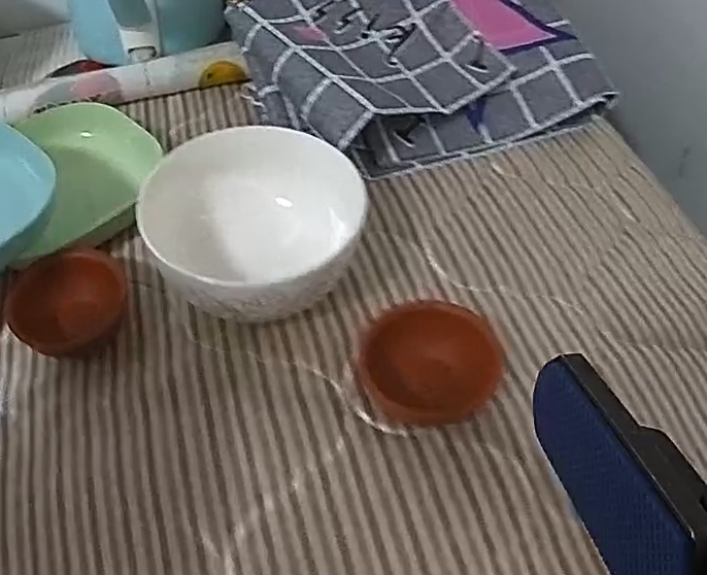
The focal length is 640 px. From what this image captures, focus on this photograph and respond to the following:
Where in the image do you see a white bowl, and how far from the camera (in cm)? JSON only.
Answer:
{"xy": [254, 220], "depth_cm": 37.7}

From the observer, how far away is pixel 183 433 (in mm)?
309

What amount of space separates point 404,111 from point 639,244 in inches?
7.24

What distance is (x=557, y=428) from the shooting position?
0.107 m

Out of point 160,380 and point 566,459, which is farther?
point 160,380

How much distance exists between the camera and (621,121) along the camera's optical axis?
0.626m

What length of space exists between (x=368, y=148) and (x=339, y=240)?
0.375 feet

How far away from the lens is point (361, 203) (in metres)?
0.333

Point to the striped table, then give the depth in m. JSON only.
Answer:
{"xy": [254, 554], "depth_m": 0.272}

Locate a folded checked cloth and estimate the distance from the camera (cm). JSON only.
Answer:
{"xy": [418, 49], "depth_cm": 46.5}

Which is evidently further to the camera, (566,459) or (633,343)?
(633,343)

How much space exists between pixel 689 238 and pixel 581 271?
0.327 ft

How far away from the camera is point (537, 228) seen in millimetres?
406

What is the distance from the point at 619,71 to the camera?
1.978 ft

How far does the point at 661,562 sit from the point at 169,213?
0.316 meters

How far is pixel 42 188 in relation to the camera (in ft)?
1.105

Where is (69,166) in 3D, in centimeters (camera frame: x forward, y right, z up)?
(43.0, -20.9, 8.6)

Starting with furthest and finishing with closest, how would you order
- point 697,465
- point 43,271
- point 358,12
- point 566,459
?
point 358,12 → point 43,271 → point 697,465 → point 566,459

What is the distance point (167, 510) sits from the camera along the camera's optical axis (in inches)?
11.05

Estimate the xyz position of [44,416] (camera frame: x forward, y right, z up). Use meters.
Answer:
(0.306, -0.160, -0.074)
